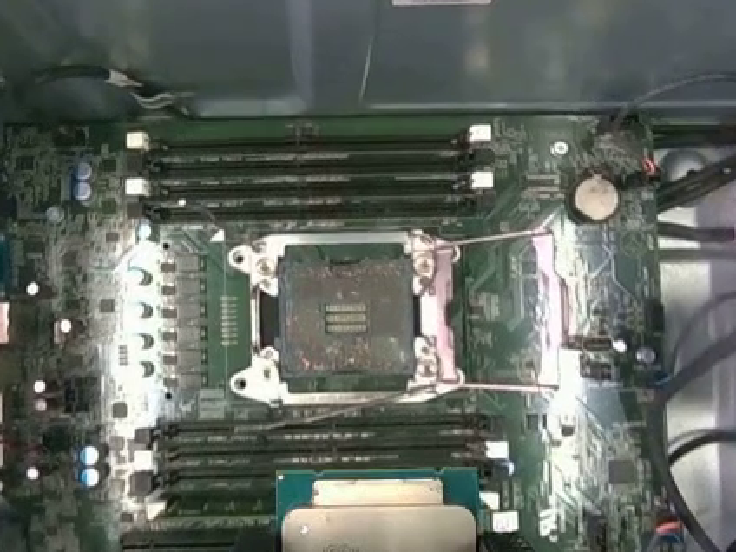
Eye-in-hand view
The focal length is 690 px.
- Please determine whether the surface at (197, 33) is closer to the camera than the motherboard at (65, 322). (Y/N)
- Y
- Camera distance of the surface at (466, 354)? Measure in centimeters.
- 31.0cm
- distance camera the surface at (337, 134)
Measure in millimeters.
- 314mm
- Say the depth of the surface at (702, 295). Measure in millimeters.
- 333mm
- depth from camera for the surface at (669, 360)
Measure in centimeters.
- 32.7cm
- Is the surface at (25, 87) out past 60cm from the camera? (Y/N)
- N
